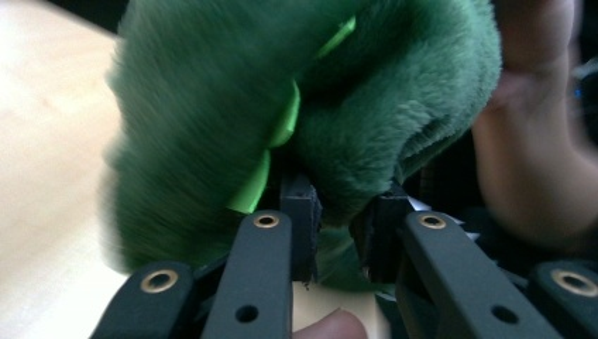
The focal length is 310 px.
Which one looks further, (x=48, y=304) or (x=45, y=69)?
(x=45, y=69)

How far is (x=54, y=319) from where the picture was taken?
0.517 feet

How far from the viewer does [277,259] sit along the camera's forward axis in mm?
61

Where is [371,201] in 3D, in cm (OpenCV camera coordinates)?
(2.1, 0.9, 8.5)

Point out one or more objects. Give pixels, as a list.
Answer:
- cloth (310, 106)

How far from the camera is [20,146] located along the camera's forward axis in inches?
9.32

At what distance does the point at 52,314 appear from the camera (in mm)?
159

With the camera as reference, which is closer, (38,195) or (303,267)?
(303,267)

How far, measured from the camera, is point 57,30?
0.41 m

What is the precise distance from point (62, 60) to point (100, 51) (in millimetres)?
65

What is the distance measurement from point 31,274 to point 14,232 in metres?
0.03

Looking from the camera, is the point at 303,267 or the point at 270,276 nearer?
the point at 270,276

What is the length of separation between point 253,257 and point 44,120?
1.001 ft

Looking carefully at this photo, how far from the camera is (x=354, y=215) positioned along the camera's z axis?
91 millimetres

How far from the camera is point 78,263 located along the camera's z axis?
185 millimetres

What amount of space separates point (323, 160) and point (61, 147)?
0.865 feet

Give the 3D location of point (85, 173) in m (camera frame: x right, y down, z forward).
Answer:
(-0.169, 0.003, 0.241)

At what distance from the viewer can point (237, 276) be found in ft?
0.19
